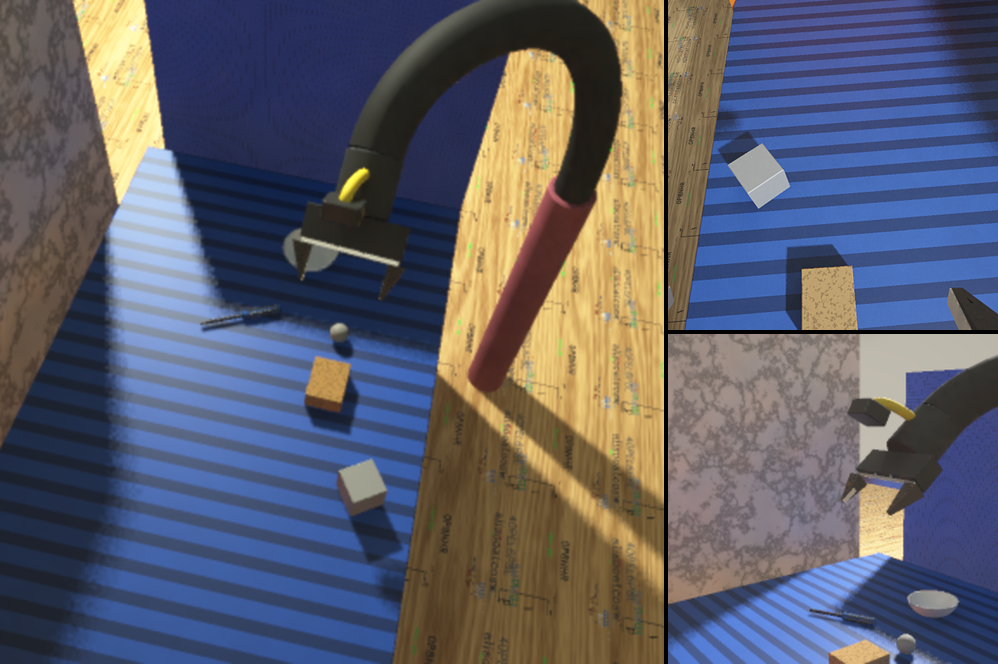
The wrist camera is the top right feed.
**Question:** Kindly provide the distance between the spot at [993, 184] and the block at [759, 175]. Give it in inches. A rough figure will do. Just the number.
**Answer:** 12

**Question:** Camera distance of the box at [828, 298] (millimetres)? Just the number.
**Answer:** 291

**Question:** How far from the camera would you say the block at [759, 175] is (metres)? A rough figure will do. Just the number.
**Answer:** 0.34

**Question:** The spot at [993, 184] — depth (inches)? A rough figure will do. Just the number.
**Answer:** 15

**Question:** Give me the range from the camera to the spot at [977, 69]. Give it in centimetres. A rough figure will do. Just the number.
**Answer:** 48

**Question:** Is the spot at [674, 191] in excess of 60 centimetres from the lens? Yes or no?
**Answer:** Yes.

